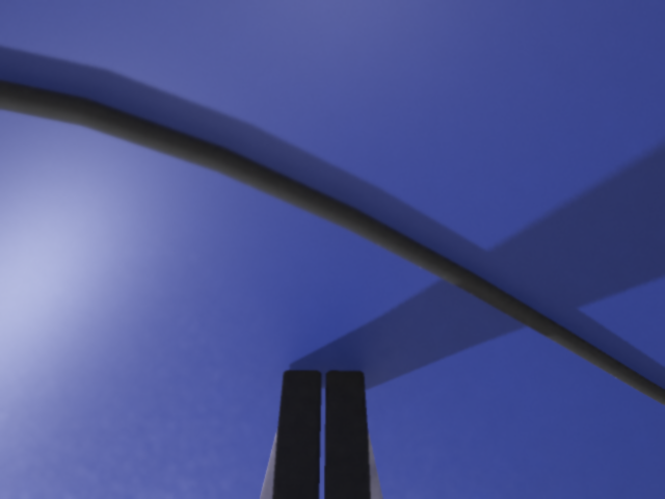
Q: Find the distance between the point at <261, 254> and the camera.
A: roughly 3.0 in
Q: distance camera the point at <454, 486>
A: roughly 6.7 in
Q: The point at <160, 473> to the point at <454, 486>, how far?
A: roughly 4.6 in
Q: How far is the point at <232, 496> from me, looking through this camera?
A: roughly 7.3 in
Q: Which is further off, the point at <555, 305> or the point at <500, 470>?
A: the point at <500, 470>
